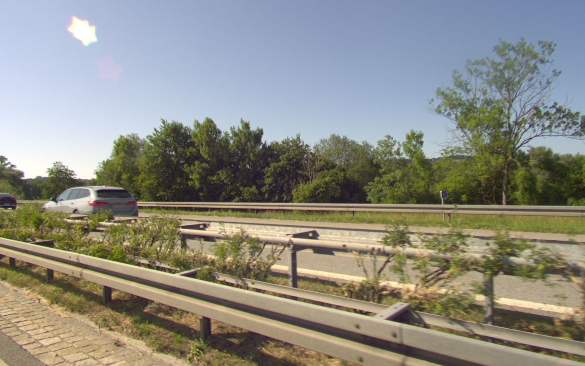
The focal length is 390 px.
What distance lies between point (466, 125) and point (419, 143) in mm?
4352

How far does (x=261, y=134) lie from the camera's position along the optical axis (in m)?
52.0

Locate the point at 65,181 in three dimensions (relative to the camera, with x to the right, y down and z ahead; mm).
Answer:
(-41541, -244, 69024)

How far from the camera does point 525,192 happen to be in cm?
3222

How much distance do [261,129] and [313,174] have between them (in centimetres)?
911

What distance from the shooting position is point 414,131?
38.0m

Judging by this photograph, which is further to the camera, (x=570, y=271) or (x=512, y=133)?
(x=512, y=133)

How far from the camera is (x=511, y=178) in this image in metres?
37.4

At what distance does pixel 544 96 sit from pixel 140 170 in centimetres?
5359

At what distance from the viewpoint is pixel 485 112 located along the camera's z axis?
3234 centimetres

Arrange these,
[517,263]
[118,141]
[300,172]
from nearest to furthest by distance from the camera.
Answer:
[517,263], [300,172], [118,141]

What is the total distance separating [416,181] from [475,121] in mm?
7631

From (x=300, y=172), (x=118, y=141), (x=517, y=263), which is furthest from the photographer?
(x=118, y=141)

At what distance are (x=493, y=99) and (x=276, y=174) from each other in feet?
83.1

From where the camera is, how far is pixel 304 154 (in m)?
53.5

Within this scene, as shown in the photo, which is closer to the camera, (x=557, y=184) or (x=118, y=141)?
(x=557, y=184)

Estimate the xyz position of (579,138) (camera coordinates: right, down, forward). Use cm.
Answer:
(2206, -330, 3180)

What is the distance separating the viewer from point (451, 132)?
37163 millimetres

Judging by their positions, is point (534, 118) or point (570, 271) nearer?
point (570, 271)

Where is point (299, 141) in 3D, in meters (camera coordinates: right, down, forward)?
(0.88, -5.41, 53.75)

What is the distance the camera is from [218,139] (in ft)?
178

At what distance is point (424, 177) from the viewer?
118 ft

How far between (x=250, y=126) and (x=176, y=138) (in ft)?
35.0
